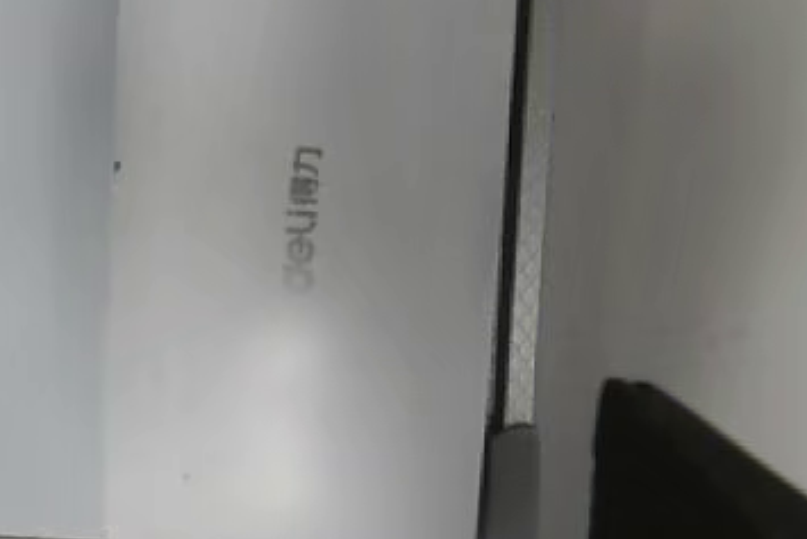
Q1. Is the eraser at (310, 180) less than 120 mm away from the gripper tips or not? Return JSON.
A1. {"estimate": true}

